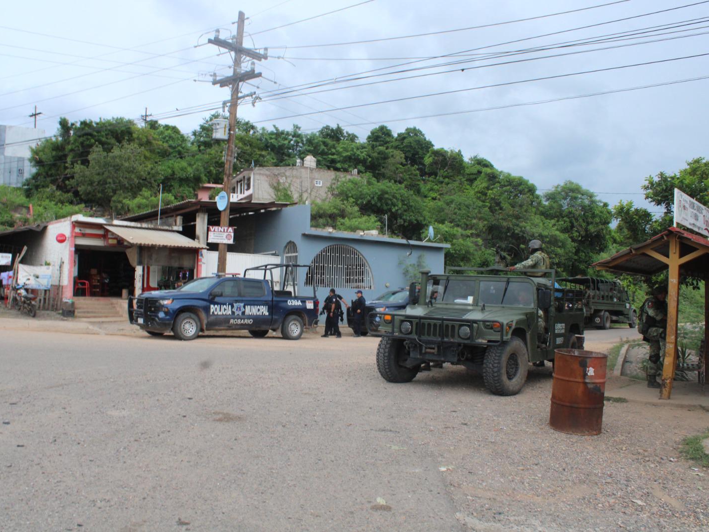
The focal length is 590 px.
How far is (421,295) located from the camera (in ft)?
33.1

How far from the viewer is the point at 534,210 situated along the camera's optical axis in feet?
131

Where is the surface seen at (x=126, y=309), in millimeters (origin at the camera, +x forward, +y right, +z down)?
(20860, -8135, 1538)

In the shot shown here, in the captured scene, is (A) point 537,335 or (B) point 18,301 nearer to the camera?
(A) point 537,335

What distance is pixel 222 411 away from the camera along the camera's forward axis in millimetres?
6773

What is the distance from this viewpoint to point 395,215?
36344 mm

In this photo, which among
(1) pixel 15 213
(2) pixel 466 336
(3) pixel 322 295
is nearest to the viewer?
(2) pixel 466 336

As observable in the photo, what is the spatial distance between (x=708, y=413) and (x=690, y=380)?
2863 mm

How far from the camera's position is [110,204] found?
3788cm

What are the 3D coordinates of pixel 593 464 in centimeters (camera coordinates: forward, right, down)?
(556, 223, 185)

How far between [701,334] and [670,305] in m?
8.64

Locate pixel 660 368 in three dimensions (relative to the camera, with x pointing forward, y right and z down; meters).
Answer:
(9.81, 5.04, 1.69)

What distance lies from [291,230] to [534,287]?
15.0 m

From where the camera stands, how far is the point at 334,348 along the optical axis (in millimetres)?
14680

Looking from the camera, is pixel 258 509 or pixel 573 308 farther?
pixel 573 308

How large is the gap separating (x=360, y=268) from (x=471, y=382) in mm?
15272

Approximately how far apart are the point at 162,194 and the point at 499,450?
1480 inches

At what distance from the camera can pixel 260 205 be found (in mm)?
23409

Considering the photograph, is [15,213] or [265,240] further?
[15,213]

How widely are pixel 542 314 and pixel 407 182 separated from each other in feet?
136

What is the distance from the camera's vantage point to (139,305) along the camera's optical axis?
15.0 metres

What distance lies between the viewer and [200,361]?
1073cm

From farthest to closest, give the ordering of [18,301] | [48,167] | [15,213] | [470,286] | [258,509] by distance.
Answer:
[48,167], [15,213], [18,301], [470,286], [258,509]
